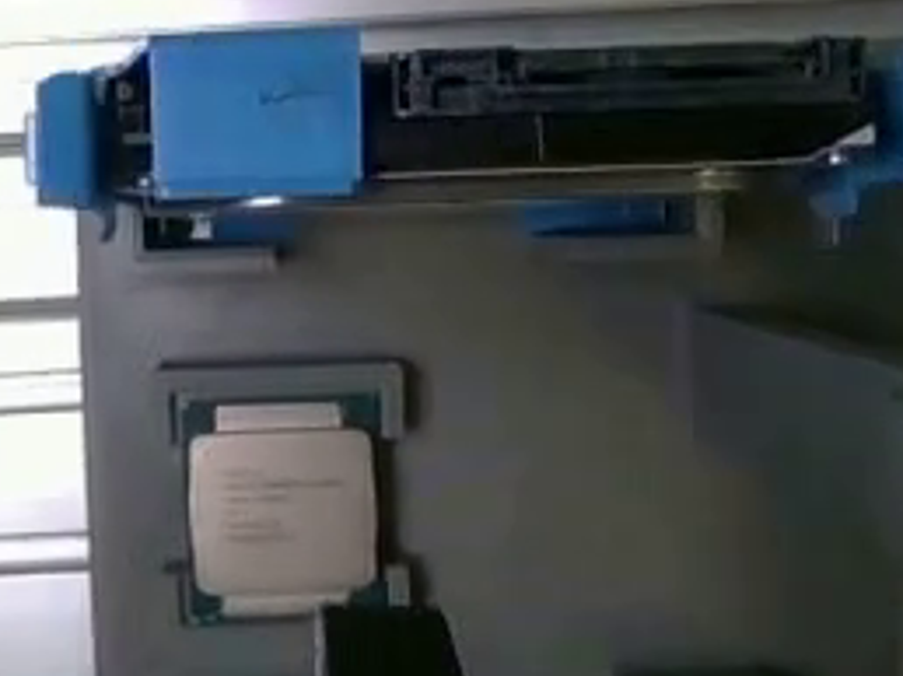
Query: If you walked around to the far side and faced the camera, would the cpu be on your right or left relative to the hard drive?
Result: right
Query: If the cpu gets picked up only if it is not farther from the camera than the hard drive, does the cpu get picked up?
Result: no
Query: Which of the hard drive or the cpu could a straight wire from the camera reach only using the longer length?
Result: the cpu
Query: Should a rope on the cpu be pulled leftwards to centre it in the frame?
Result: no
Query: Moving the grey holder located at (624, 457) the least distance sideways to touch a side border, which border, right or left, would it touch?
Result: right
